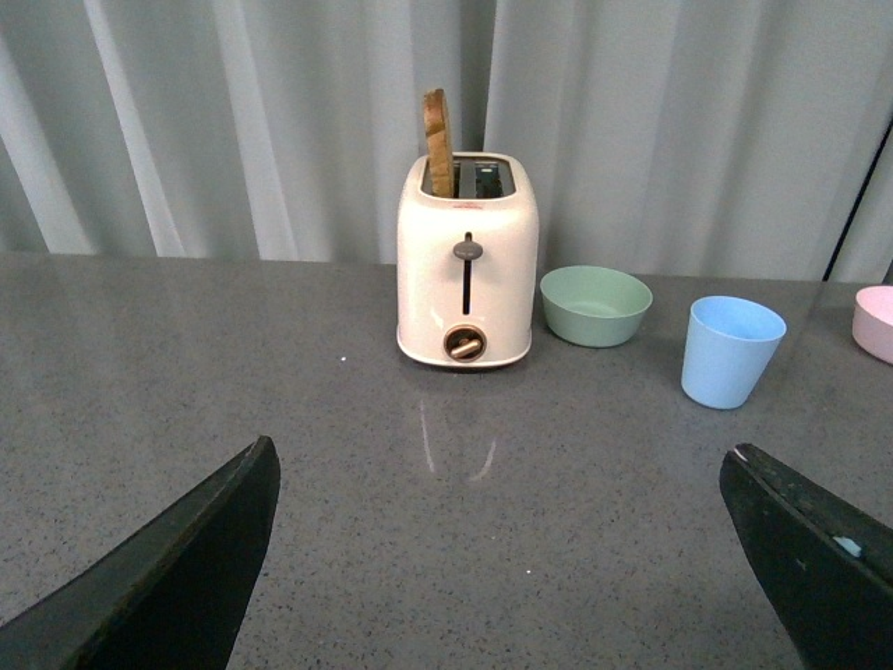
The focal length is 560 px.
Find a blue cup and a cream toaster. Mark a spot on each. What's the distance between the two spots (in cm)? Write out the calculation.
Blue cup: pixel (727, 370), depth ≈ 47.8 cm
Cream toaster: pixel (466, 247), depth ≈ 45.6 cm
Offset in the image plane ≈ 24.8 cm
Depth offset = 47.8 − 45.6 = 2.2 cm
Straight-line distance = √(offset in the image plane² + depth offset²) = √(24.8² + 2.2²) = 24.9 cm
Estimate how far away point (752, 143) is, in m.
0.666
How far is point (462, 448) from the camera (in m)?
0.458
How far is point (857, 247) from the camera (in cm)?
72.5
